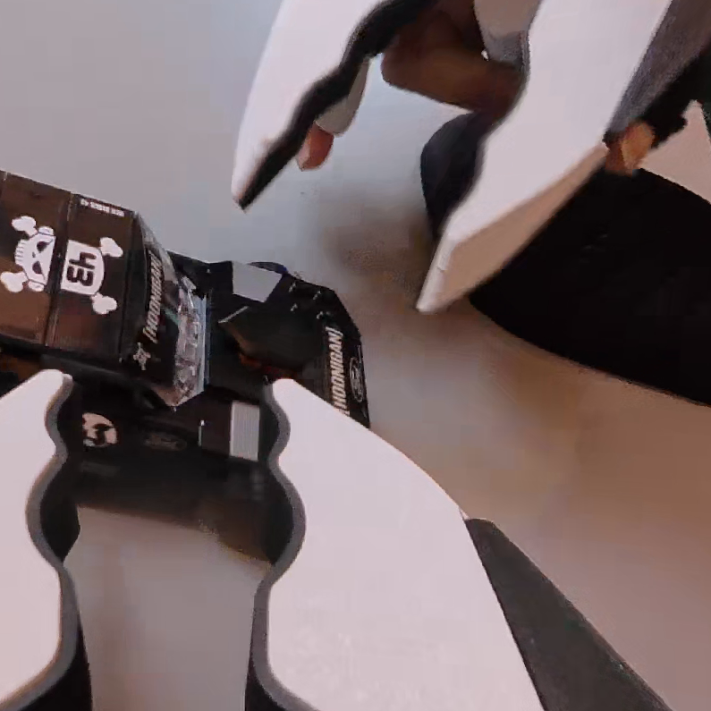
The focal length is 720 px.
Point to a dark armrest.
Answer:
[638,304]

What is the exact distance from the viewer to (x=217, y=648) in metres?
0.16

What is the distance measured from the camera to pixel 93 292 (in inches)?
6.10

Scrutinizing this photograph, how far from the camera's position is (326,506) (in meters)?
0.10

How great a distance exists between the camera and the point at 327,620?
77mm

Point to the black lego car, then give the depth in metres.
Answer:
[25, 286], 0.146 metres

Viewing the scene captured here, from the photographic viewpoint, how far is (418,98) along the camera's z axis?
378 millimetres

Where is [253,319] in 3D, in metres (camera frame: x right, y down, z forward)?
(-0.029, -0.009, 0.191)

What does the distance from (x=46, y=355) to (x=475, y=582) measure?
101 mm

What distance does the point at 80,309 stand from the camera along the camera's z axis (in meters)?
0.15

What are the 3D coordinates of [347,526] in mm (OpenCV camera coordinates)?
(-2, 22, 92)

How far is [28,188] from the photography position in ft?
0.53

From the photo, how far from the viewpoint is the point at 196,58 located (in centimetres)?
30.6
